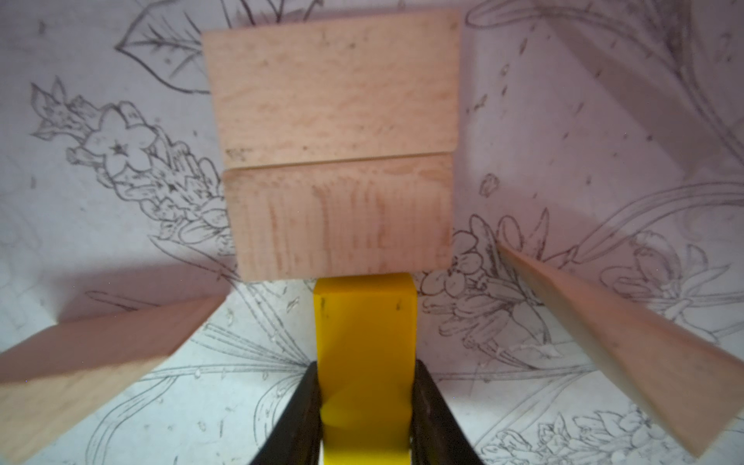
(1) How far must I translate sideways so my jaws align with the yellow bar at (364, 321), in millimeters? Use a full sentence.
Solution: Measured sideways from the fingers, the position of the yellow bar at (364, 321) is 1 millimeter left.
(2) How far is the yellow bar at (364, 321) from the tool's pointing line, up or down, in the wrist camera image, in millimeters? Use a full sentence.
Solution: Measured in the wrist cam image, the yellow bar at (364, 321)'s vertical distance from the end effector's aim line is 31 millimeters up.
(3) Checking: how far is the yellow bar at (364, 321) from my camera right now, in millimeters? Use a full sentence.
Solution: The depth of the yellow bar at (364, 321) is 76 millimeters.
